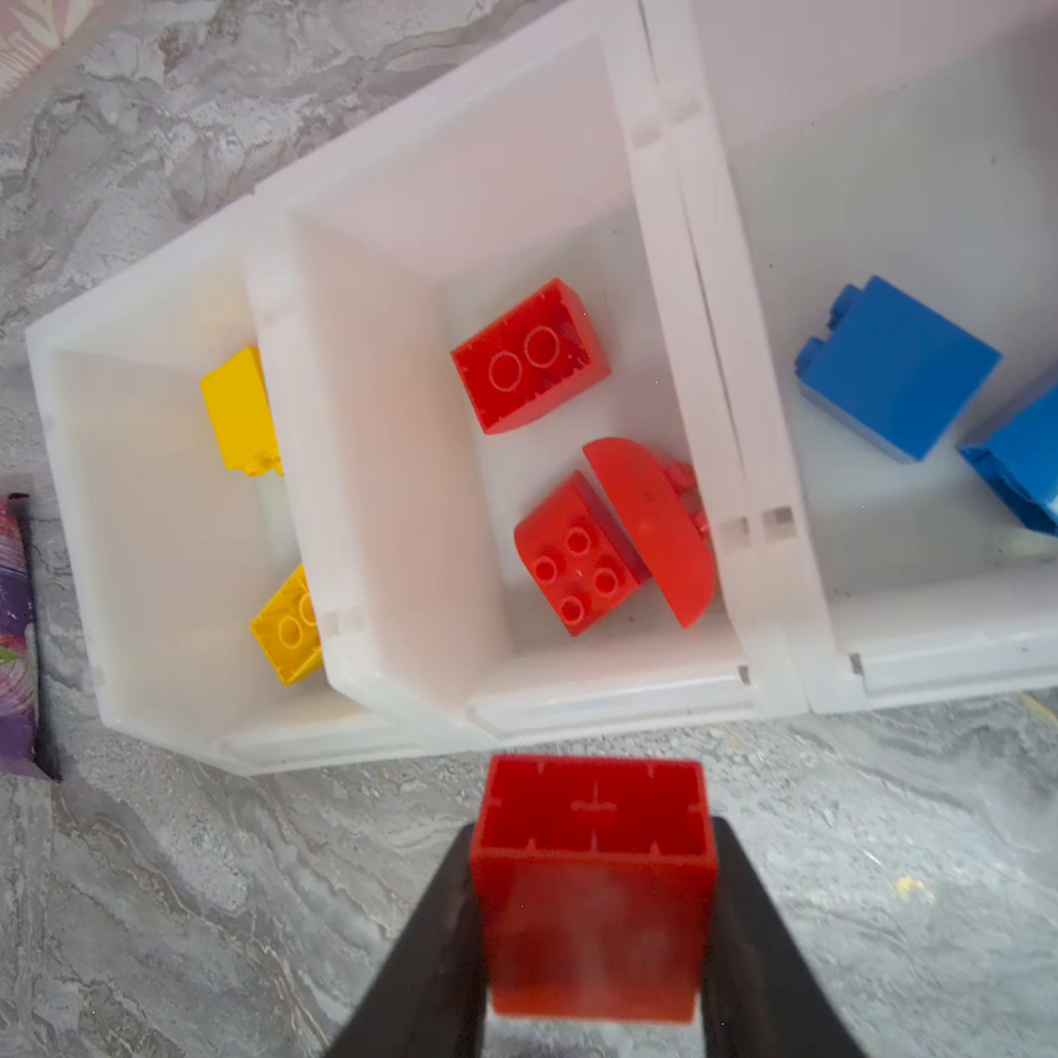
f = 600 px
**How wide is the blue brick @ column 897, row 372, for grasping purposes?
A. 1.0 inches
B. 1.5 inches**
B.

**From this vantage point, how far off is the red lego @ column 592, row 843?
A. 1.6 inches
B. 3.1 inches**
B.

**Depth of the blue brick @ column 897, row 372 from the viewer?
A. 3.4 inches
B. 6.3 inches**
B.

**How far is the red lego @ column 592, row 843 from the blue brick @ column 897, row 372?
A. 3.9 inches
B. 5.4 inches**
B.

